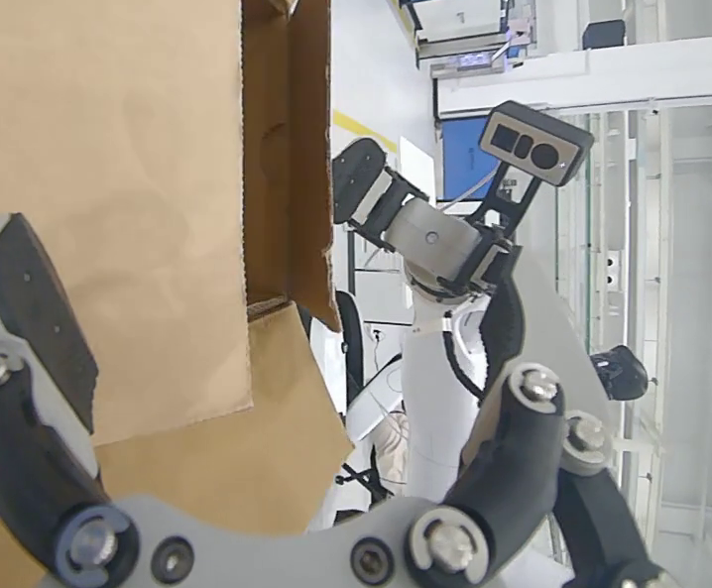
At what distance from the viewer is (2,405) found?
0.067 meters

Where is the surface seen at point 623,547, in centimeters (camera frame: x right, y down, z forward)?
(3.9, 3.8, 8.0)

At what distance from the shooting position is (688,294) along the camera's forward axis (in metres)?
5.955

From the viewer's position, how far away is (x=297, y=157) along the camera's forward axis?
13.43 inches

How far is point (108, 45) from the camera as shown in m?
0.152

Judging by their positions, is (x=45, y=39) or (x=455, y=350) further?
(x=455, y=350)

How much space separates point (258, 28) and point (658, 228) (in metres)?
6.545

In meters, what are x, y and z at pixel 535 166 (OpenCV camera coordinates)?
(0.122, -0.087, 0.336)

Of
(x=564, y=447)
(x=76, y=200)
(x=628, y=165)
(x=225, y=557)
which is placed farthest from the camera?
(x=628, y=165)

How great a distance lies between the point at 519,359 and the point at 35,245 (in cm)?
10.3

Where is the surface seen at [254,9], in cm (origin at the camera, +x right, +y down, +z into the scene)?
(-7.4, -21.5, 32.6)

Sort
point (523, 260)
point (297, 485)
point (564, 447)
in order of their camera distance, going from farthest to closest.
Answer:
point (297, 485)
point (523, 260)
point (564, 447)

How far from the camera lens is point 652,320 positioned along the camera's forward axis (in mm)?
6059

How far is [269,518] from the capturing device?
26.4 cm

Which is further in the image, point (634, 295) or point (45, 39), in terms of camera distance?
point (634, 295)

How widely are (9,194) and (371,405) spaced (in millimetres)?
2084

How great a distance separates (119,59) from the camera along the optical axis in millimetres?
158

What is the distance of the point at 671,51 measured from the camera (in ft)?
14.632

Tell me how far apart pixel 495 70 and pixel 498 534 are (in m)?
6.031

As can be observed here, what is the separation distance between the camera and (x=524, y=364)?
9.4cm

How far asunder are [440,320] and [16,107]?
329mm

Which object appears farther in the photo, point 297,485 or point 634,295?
point 634,295

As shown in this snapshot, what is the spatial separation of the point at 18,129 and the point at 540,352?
0.156 meters
